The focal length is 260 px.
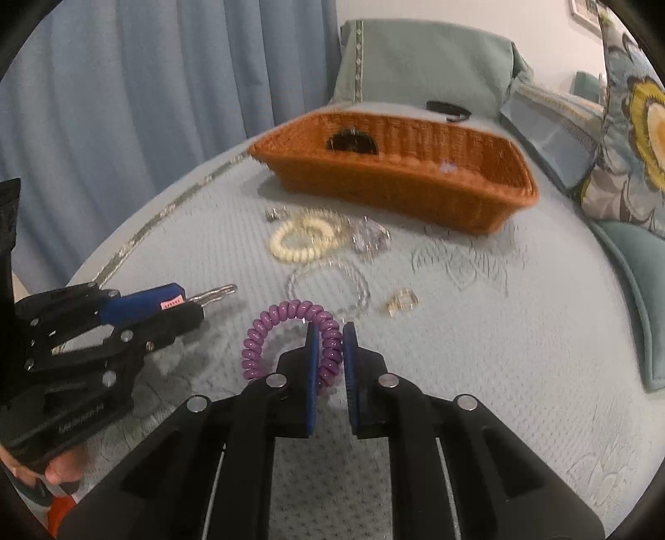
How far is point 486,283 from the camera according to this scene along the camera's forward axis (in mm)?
170

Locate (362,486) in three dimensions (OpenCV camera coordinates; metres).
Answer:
(0.015, 0.104, 0.089)

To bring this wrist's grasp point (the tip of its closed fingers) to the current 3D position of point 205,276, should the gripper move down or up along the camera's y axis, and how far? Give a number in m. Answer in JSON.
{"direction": "up", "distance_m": 0.031}

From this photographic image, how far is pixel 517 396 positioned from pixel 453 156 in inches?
11.60

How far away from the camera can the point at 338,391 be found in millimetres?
127

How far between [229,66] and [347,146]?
553 millimetres

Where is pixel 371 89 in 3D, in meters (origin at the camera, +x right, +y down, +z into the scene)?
(0.177, -0.782, 0.902)

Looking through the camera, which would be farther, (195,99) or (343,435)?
(195,99)

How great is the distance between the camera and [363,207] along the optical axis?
24.9 centimetres

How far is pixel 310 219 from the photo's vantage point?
238mm

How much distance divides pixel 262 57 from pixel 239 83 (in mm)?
112

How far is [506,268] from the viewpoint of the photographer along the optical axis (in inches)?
7.05

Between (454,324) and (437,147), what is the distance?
0.837 ft

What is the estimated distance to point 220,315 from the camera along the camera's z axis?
16.9 cm

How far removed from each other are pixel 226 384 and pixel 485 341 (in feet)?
0.533

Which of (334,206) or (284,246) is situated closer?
(284,246)

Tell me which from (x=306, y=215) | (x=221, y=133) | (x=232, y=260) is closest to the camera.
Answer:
(x=232, y=260)

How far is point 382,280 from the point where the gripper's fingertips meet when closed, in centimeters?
6.9

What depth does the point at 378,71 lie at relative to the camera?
84.7 centimetres

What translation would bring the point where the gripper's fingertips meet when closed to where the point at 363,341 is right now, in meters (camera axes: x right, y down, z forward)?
(0.018, 0.006, 0.019)

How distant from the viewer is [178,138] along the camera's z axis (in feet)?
1.503

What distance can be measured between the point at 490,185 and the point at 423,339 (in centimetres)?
12.3

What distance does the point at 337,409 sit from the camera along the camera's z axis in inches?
4.73

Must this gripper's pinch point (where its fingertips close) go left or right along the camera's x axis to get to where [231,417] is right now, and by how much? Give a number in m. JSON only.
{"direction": "left", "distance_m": 0.031}

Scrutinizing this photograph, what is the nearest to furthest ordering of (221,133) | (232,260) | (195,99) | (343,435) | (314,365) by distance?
(314,365)
(343,435)
(232,260)
(195,99)
(221,133)

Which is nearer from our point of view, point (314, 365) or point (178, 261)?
point (314, 365)

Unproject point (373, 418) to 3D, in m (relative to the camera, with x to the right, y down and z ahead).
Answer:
(0.013, 0.045, 0.067)
